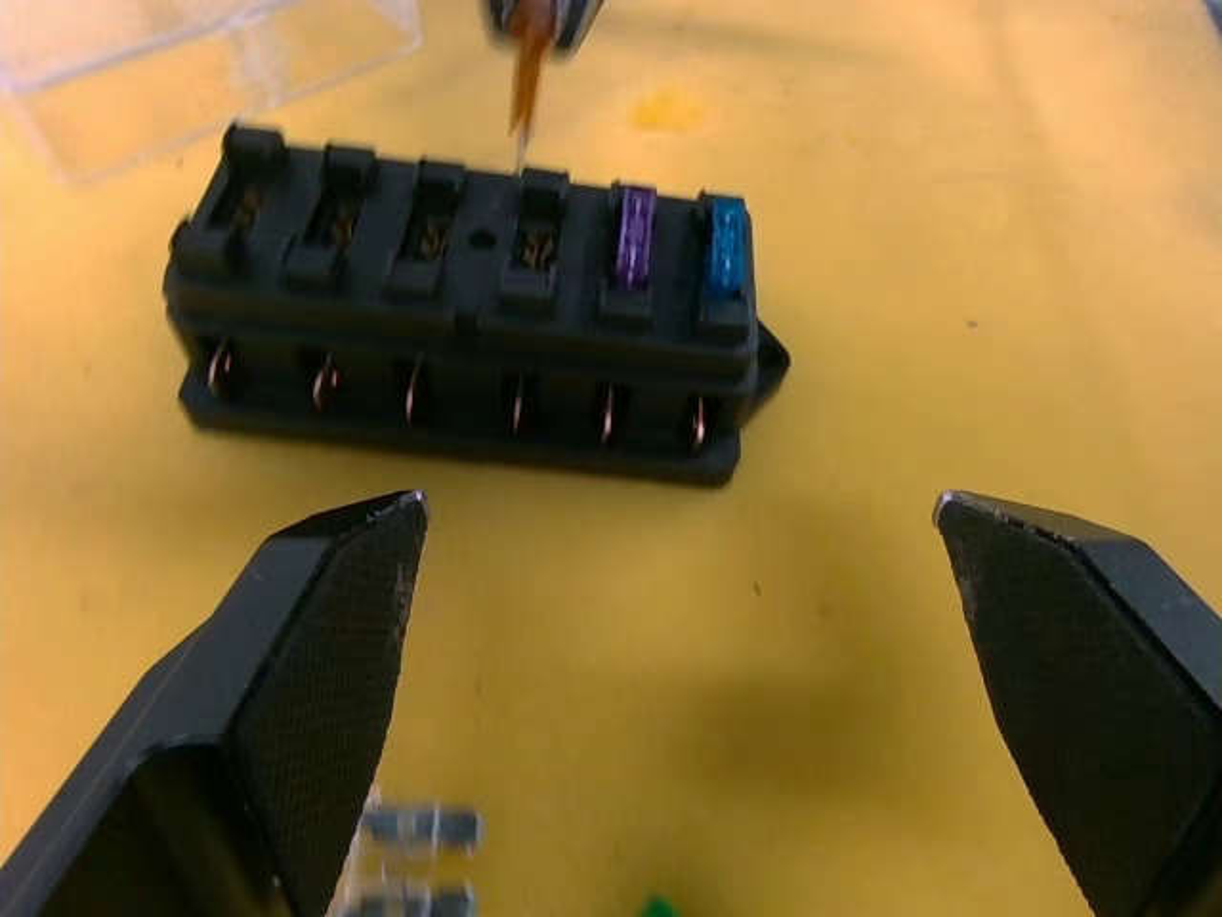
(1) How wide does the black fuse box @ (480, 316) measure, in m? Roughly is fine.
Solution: About 0.05 metres.
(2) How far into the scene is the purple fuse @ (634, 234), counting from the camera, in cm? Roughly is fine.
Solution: About 13 centimetres.
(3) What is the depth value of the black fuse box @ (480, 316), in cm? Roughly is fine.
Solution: About 12 centimetres.
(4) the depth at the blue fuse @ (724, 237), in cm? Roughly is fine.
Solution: About 13 centimetres.
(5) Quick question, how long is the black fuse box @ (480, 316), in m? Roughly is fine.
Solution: About 0.11 metres.
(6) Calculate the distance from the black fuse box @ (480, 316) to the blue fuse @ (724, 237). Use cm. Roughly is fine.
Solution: About 4 centimetres.
